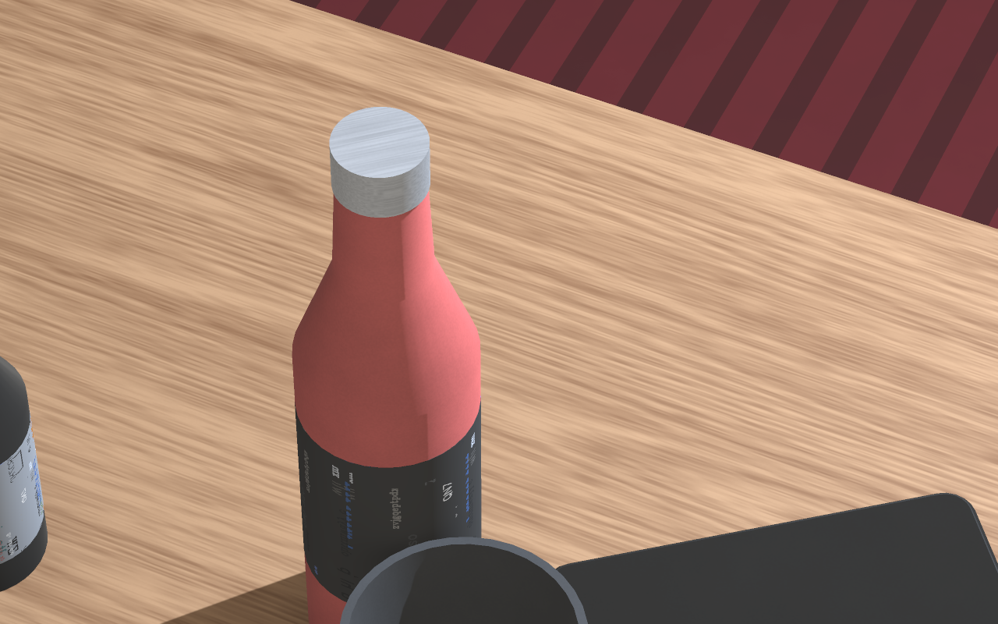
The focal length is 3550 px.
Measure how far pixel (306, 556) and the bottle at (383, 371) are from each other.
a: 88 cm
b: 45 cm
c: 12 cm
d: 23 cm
c
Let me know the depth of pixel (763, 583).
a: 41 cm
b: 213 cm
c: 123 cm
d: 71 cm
c
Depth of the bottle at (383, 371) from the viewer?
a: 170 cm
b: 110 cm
b
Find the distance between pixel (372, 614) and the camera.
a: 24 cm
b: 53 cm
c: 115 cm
c
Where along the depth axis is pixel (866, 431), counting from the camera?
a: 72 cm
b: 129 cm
b
